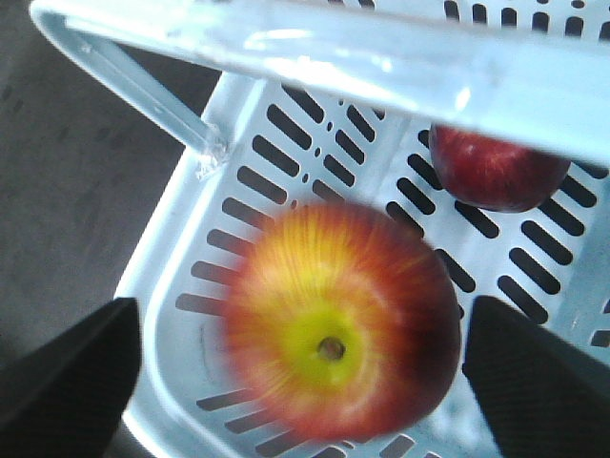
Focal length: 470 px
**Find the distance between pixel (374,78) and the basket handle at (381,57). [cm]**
0.4 cm

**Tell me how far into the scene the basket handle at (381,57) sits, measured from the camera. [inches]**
3.2 in

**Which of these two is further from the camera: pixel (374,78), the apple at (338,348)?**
the apple at (338,348)

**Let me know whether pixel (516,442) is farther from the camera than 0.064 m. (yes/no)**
yes

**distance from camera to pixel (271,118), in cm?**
20.7 cm

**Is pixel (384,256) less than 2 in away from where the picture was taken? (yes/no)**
no

